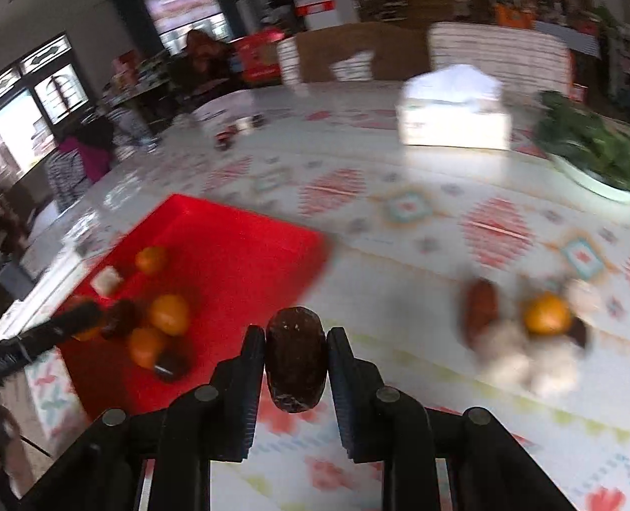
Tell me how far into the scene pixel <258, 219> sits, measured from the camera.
about 27.4 centimeters
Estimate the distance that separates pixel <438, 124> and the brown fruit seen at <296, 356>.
about 34.0 centimeters
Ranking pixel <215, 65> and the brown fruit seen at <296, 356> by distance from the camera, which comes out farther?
pixel <215, 65>
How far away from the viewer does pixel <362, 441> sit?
about 6.5 centimeters
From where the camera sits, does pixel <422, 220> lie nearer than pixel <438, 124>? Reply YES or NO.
YES
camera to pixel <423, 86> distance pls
about 33.9 centimeters
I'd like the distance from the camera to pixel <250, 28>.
about 496.3 centimeters
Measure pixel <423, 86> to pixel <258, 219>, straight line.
about 27.8 centimeters
